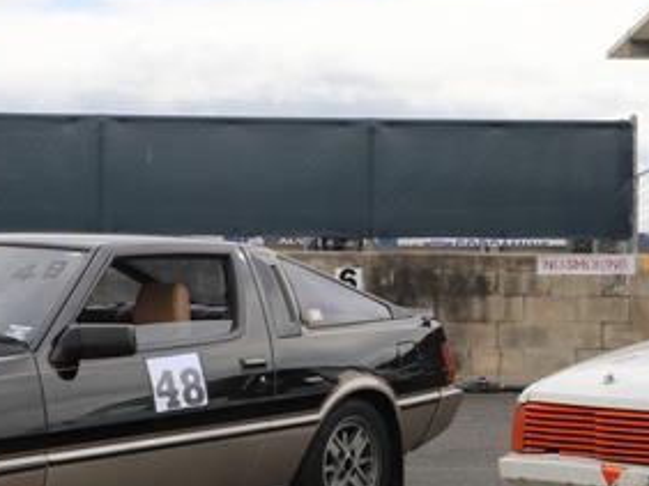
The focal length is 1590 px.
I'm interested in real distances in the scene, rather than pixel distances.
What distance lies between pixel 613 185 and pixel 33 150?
547 centimetres

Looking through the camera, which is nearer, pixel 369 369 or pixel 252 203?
pixel 369 369

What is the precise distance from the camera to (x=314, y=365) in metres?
7.05

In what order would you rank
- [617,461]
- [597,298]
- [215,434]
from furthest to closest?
[597,298]
[215,434]
[617,461]

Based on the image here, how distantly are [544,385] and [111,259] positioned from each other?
6.19 feet

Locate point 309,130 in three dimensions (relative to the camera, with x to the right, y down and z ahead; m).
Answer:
(-0.14, -1.06, 14.93)

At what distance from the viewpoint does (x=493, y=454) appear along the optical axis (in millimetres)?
9844

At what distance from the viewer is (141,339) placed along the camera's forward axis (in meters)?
6.40

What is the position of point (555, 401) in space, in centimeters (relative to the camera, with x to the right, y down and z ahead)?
(82, 56, 558)

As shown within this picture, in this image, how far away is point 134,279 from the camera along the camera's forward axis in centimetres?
662

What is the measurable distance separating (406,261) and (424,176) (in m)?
1.35

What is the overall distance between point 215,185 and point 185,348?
8.45 m

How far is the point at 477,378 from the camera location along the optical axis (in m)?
13.7

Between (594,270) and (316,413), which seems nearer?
(316,413)

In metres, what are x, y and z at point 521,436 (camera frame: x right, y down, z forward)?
(0.70, 0.69, 5.66)

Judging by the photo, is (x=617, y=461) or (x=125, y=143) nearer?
(x=617, y=461)

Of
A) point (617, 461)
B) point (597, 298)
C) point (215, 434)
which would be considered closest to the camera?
point (617, 461)

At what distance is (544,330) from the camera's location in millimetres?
13764

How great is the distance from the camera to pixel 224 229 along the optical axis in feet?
49.0

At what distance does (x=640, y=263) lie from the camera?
1387 cm

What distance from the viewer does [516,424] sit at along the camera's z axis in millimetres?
5728

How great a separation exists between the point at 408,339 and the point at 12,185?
7876 millimetres

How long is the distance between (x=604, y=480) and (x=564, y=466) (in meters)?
0.16
